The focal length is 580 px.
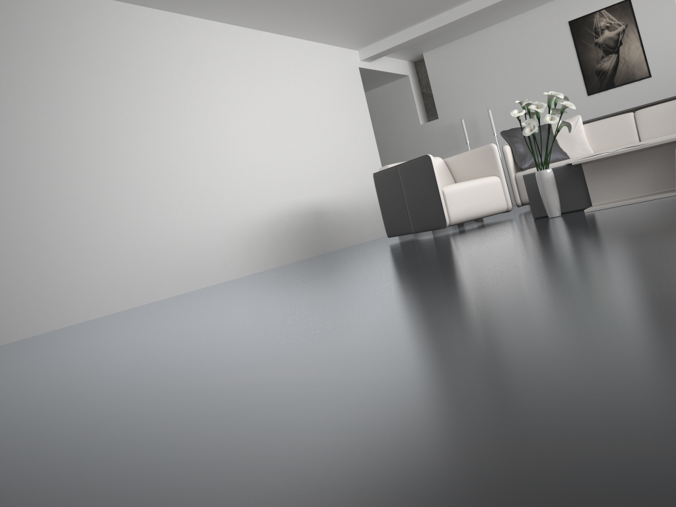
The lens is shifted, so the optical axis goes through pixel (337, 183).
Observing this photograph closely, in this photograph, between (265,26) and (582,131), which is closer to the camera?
(582,131)

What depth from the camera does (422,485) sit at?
0.54 meters

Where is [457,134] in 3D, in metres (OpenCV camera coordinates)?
(1.74, -0.72, 8.51)

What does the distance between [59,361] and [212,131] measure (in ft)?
11.4

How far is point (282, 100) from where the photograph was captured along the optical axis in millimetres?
6316

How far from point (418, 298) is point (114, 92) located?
376 centimetres

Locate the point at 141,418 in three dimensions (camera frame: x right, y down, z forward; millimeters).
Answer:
(-343, 411, 1016)

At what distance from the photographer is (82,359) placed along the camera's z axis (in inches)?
79.3

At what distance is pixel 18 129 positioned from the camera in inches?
157

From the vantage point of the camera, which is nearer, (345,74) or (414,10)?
(414,10)

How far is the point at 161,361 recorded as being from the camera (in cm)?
159

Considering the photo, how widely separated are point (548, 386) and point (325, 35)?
257 inches

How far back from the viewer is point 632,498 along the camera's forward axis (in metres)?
0.44

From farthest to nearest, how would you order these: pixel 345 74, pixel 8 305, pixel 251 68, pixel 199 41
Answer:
pixel 345 74
pixel 251 68
pixel 199 41
pixel 8 305

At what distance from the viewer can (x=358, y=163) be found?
7241 millimetres

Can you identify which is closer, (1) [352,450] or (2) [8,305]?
(1) [352,450]

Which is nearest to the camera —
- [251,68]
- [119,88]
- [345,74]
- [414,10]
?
[119,88]

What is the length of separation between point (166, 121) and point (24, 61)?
3.94 feet

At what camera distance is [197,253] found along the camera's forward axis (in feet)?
16.2

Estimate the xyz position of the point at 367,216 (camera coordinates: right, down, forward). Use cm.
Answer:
(36, 40, 713)

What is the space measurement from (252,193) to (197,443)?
4.87 m

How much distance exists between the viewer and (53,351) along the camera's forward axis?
8.20 feet

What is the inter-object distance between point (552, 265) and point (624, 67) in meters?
6.41
